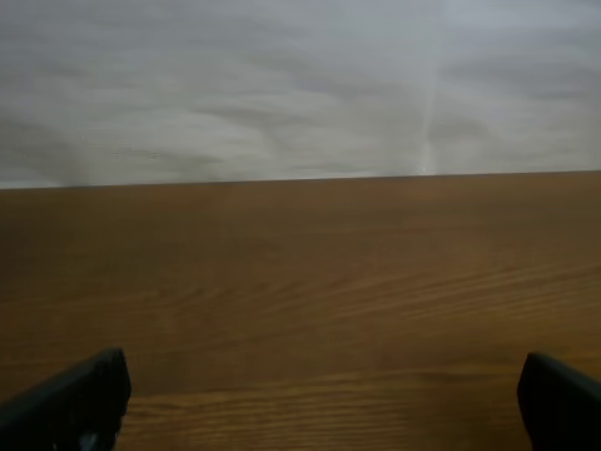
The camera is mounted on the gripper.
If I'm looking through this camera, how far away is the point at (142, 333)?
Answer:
Roughly 353 millimetres
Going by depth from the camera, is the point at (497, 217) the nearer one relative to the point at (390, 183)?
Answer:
Yes
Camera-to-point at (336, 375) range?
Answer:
Roughly 311 millimetres
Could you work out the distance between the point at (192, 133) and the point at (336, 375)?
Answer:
Roughly 426 millimetres
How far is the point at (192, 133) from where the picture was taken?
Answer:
Roughly 601 millimetres
